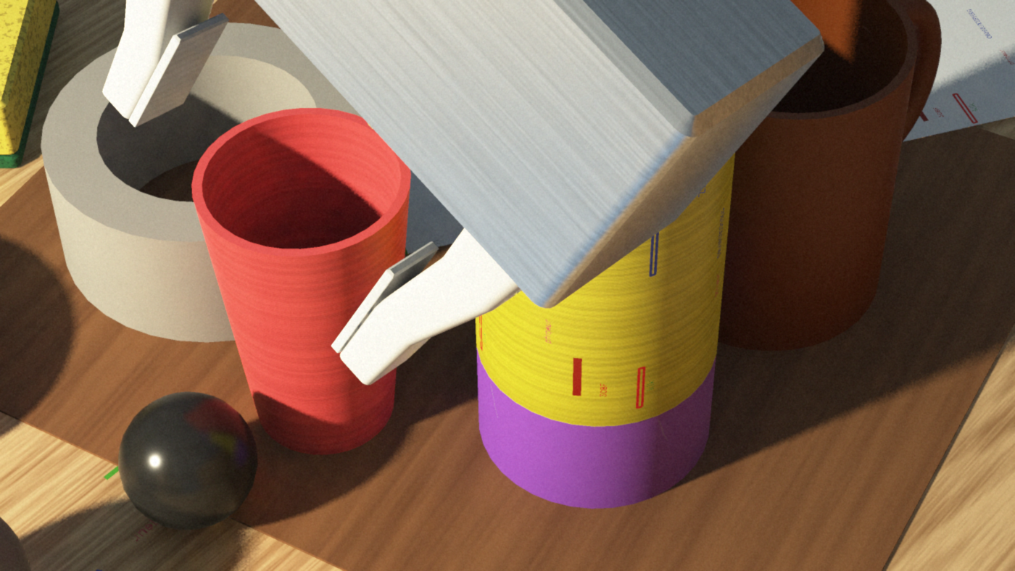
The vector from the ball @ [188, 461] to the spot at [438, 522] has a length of 8.3 cm.
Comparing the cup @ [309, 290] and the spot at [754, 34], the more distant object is the cup @ [309, 290].
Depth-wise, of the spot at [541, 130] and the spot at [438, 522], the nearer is the spot at [541, 130].
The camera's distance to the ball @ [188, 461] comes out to 62.9 cm.
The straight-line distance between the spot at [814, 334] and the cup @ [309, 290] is 18.7 cm.
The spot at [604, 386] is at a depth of 62.1 cm.
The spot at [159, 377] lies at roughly 70.3 cm from the camera.
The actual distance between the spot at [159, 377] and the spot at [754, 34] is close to 38.3 cm.
